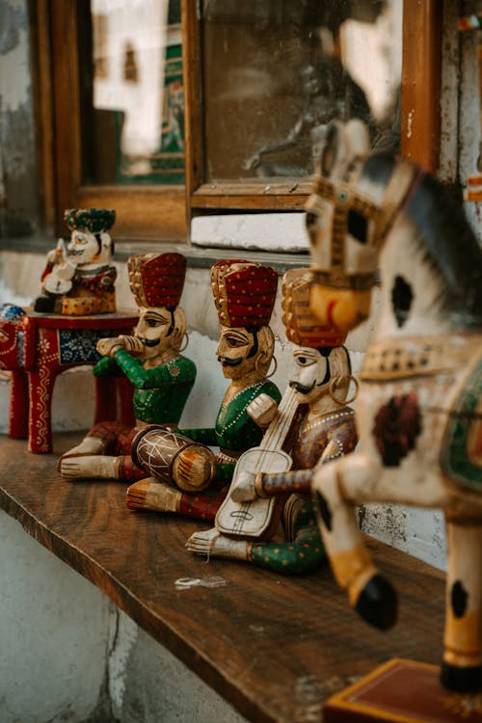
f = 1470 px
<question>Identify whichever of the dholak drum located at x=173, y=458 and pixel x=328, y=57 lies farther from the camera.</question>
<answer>Pixel x=328, y=57 is the farther one.</answer>
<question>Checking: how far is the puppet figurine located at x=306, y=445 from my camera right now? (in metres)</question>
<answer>The puppet figurine located at x=306, y=445 sits about 1.48 m away.</answer>
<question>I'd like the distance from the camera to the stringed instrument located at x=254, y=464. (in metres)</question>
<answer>Close to 1.51 m.</answer>
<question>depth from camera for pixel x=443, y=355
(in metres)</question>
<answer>Looks like 1.14 m.</answer>
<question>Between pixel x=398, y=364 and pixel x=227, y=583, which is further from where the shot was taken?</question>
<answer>Pixel x=227, y=583, I'd say.</answer>
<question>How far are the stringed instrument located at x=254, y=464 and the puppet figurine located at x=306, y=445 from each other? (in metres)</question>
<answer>About 0.06 m, straight-line.</answer>
